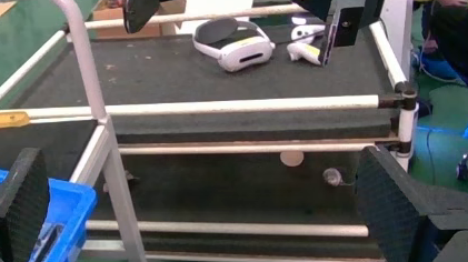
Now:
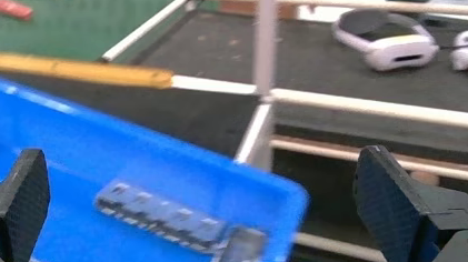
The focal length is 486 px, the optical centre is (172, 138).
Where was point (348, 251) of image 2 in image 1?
[232, 229]
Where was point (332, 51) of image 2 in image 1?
[194, 60]
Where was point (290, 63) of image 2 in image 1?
[159, 78]
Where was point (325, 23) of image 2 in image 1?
[188, 36]
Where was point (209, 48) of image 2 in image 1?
hidden
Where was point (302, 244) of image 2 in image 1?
[196, 232]
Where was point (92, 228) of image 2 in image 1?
out of view
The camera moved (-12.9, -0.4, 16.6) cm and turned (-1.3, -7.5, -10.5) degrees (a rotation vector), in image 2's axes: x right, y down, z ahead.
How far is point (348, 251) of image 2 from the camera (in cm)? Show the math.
Same point in image 1: (232, 229)
Lens distortion: small
Without the rotation = (232, 229) rotated by (1.3, 7.5, 10.5) degrees = (280, 235)
Parallax in x = 280 - 348 = -68 px
Pixels from centre = 280 - 172 = 108 px
Depth = (focal length × move right - pixels from centre × move ahead) / parallax = (486 × (-12.9) - 108 × 16.6) / (-68) = (-6269.4 - 1792.8) / (-68) = -8062.2 / (-68) = 118.6 cm
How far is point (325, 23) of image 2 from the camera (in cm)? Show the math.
Same point in image 1: (188, 36)
Lens distortion: small
Without the rotation = (188, 36) rotated by (1.3, 7.5, 10.5) degrees = (272, 33)
Parallax in x = 272 - 325 = -53 px
Pixels from centre = 272 - 172 = 100 px
Depth = (focal length × move right - pixels from centre × move ahead) / parallax = (486 × (-12.9) - 100 × 16.6) / (-53) = (-6269.4 - 1660) / (-53) = -7929.4 / (-53) = 149.6 cm
